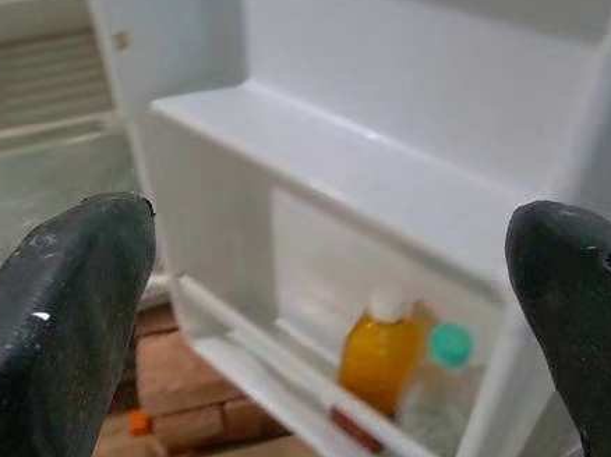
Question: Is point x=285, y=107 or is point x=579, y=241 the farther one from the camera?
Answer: point x=285, y=107

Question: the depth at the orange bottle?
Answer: 18.7 inches

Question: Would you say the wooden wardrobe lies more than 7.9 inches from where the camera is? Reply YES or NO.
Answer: I can't spot any wooden wardrobe.

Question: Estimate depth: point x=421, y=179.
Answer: 14.5 inches

